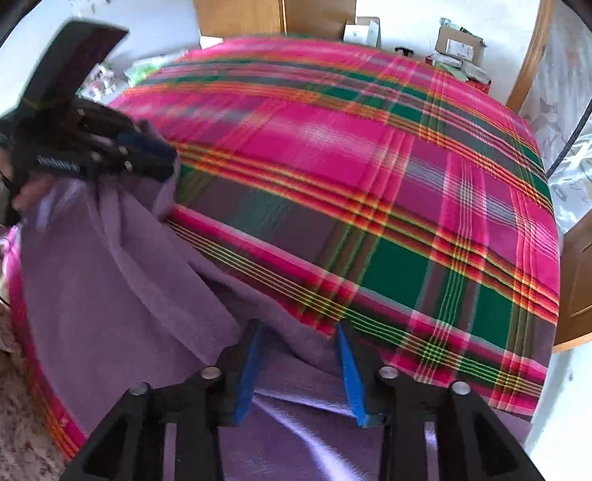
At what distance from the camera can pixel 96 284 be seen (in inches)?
5.51

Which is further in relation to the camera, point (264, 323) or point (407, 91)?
point (407, 91)

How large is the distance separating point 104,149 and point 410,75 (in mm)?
410

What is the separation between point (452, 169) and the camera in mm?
183

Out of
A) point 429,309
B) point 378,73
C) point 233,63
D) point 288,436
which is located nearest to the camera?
point 288,436

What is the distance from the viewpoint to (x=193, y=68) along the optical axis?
356 millimetres

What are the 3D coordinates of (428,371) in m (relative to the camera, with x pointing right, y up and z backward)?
(0.074, -0.071, -0.108)

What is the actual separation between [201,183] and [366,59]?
360 millimetres

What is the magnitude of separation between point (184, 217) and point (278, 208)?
0.07m

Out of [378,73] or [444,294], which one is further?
[378,73]

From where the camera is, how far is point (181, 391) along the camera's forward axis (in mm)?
64

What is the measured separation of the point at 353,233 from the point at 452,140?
0.17m

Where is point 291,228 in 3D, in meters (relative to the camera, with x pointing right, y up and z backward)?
(-0.003, 0.008, -0.158)

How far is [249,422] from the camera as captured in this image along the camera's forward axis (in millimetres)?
95

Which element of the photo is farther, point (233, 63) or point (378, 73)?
point (233, 63)

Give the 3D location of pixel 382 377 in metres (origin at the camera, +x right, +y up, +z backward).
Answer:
(0.029, -0.046, -0.070)

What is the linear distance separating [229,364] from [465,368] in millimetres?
129

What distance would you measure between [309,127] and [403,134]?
91 millimetres

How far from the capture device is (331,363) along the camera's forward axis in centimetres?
10.8

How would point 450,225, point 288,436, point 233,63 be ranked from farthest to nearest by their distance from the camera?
point 233,63 > point 450,225 > point 288,436

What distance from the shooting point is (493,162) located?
0.19 meters

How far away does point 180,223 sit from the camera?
168 millimetres

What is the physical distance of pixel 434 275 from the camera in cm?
13.6
